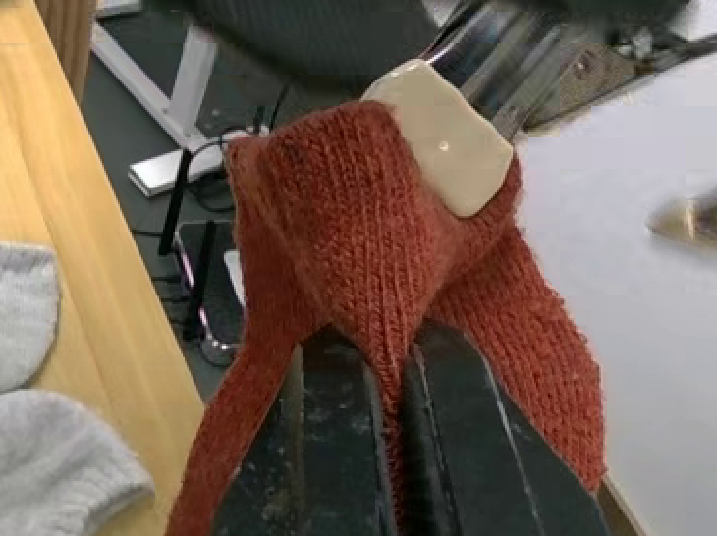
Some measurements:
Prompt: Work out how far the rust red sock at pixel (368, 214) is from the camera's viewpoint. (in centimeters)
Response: 9.0 cm

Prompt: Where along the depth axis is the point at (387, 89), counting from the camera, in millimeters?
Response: 110 mm

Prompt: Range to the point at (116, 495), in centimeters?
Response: 24.0 cm

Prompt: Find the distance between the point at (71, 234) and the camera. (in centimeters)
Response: 31.0 cm

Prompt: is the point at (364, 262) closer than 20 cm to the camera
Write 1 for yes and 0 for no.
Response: 1

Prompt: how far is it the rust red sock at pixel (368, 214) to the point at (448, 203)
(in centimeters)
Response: 2.2 cm

